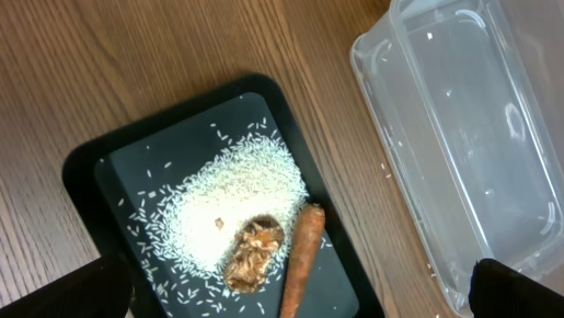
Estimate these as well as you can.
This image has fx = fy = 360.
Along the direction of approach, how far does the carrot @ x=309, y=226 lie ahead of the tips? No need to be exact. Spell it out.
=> Nineteen centimetres
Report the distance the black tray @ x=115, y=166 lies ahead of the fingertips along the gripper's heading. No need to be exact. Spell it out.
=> Twenty centimetres
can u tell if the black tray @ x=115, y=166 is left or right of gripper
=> Left
